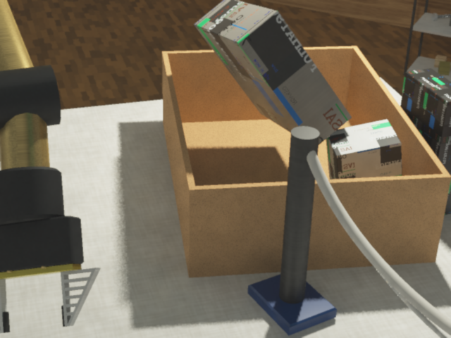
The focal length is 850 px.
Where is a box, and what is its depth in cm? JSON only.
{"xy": [364, 151], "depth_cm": 101.5}
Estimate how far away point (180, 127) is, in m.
1.062
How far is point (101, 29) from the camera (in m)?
3.636
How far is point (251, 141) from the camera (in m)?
1.286
